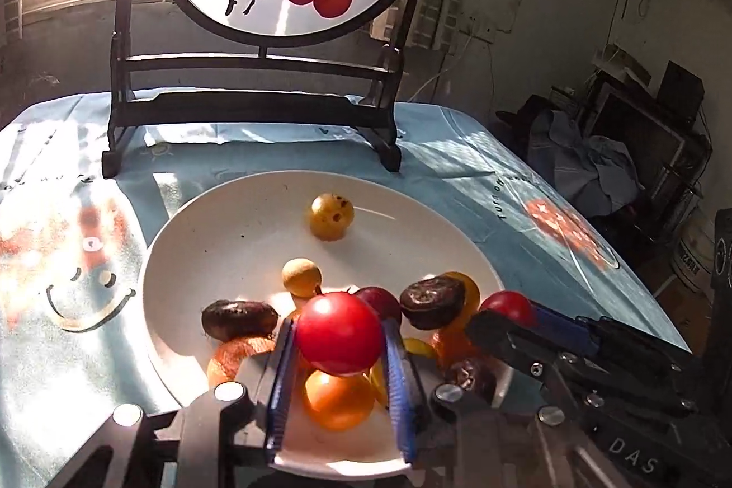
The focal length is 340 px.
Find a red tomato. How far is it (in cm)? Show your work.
Pixel: (339, 330)
Endpoints: (296, 338), (381, 328)
Apparent span = sqrt((381 - 296)^2 + (338 - 328)^2) = 86 px
Actual span ≈ 2.9 cm
Depth = focal length * actual span / apparent span = 340 * 2.9 / 86 = 11.5 cm
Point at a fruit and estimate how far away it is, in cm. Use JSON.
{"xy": [339, 403], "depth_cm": 15.1}
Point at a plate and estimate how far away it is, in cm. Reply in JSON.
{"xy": [227, 244], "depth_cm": 25.8}
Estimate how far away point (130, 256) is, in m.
0.230
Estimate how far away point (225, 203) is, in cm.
26.7
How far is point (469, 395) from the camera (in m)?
0.076
